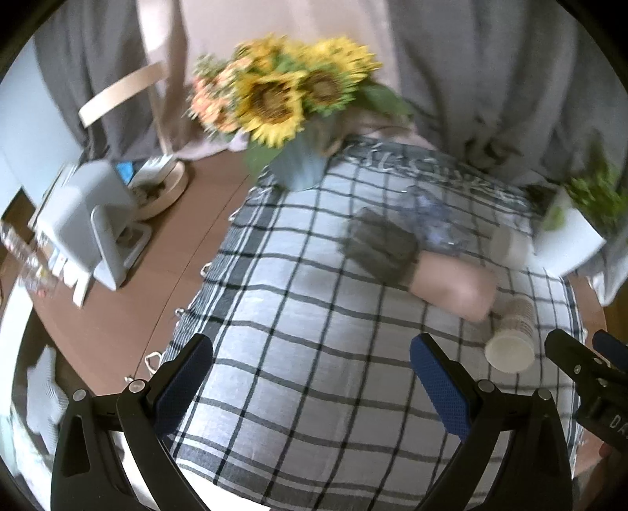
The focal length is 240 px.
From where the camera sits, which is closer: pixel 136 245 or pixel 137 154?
pixel 136 245

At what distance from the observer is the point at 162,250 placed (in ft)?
1.214

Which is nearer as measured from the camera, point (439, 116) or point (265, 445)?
point (265, 445)

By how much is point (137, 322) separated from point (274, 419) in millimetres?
251

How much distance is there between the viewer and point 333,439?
0.697 ft

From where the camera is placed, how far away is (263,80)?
192mm

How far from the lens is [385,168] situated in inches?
17.92

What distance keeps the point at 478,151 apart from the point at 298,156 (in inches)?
14.66

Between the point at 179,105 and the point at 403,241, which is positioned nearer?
the point at 403,241

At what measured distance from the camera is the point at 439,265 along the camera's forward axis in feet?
0.850

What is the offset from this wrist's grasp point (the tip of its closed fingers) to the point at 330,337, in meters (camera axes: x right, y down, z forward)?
(0.023, 0.049, 0.149)

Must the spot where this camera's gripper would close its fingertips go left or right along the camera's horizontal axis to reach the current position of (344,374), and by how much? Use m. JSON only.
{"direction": "right", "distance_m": 0.038}

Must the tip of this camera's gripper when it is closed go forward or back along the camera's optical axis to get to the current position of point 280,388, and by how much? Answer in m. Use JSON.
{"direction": "forward", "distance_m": 0.117}

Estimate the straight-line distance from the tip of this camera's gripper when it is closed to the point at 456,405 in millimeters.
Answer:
87

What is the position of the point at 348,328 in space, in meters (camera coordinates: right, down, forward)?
(0.046, 0.074, 0.285)

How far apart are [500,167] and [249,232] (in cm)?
51.7

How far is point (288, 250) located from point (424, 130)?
1.356 feet

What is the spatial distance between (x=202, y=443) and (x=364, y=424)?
0.189m

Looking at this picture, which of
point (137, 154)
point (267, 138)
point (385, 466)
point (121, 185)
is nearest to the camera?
point (385, 466)

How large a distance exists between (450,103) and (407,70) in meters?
0.118

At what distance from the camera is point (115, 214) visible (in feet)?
0.921

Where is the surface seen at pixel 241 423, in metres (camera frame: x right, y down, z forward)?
(-0.079, 0.178, 0.223)

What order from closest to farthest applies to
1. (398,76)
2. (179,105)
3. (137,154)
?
(398,76)
(179,105)
(137,154)

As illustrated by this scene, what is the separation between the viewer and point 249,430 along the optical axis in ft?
0.717

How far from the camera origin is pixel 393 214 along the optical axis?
1.267 feet

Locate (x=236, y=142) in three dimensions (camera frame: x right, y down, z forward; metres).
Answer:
(-0.186, -0.306, 0.520)

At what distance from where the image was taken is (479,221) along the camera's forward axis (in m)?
0.376
